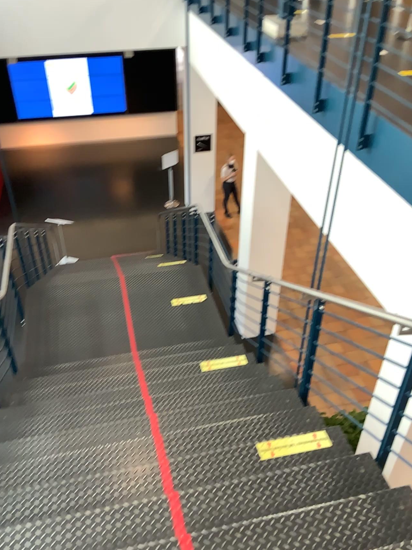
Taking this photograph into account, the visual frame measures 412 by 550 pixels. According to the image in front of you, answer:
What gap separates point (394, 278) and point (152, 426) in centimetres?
236

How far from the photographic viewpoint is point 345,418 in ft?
9.53

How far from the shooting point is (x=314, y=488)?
241cm

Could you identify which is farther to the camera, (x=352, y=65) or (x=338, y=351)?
(x=338, y=351)

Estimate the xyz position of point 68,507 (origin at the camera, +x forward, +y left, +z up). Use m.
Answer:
(2.46, 0.66, -1.11)

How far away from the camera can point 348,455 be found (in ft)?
8.76

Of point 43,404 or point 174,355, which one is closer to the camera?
point 43,404

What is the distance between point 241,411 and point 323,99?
2913 millimetres

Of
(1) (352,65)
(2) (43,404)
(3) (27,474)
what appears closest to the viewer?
(1) (352,65)

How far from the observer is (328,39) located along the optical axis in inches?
172

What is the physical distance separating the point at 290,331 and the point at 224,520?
206cm

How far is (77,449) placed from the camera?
3083 mm

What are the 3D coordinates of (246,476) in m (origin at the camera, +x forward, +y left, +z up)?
(2.56, -0.20, -1.00)

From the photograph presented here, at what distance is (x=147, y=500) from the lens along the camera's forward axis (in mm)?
2445

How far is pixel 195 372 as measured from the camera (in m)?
4.26

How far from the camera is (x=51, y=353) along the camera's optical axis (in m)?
4.96

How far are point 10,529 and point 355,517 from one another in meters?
1.53

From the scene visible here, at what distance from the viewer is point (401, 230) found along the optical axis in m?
3.83

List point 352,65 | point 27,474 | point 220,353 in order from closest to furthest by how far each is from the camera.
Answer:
point 352,65, point 27,474, point 220,353

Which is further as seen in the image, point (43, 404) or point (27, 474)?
point (43, 404)

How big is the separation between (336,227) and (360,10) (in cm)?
260

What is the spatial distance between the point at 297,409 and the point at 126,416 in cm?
116

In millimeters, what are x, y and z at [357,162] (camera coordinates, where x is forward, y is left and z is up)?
(4168, -1237, 916)
